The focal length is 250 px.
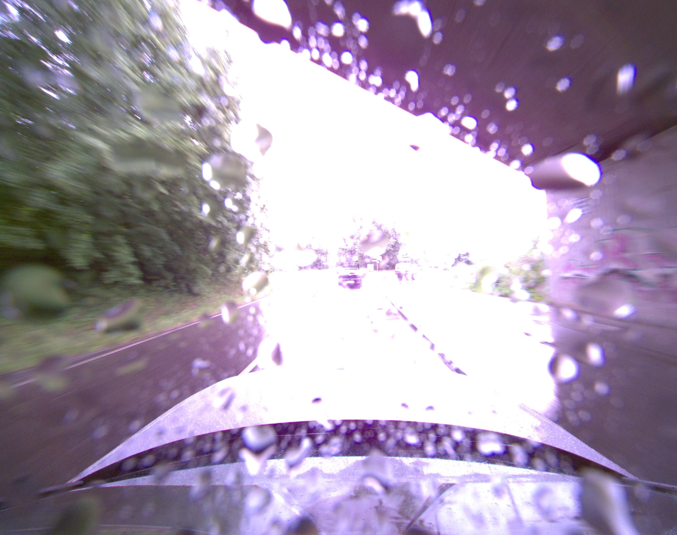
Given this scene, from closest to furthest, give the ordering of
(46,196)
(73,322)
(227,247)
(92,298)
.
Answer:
(46,196), (73,322), (92,298), (227,247)

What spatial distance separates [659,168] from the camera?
16.8 ft

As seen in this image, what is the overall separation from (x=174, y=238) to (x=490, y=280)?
49.6 ft

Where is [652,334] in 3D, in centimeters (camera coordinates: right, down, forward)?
(555, 121, 455)

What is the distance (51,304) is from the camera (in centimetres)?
680

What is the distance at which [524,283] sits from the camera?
10.4m

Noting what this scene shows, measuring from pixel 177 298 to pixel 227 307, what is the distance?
8.26 ft

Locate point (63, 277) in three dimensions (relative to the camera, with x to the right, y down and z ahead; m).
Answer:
(-8.91, 0.35, 8.07)

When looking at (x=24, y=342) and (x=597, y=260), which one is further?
(x=597, y=260)

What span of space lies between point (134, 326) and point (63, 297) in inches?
74.9

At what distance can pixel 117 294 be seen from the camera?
8635 millimetres

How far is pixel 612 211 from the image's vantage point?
6047 mm

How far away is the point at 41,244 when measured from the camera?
5643 mm

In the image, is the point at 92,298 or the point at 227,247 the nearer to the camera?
the point at 92,298

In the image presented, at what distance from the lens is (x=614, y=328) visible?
4981mm

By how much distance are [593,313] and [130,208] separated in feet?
48.0

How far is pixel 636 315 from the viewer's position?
5.62 metres

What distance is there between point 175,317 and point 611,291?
1194cm

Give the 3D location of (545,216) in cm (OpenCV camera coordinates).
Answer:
(605, -145, 758)

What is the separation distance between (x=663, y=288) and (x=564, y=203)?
3124 millimetres

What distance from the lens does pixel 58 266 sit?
844 cm

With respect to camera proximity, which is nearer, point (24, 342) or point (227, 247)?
point (24, 342)

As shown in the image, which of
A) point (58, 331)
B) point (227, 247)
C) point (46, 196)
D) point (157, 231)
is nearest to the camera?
point (46, 196)
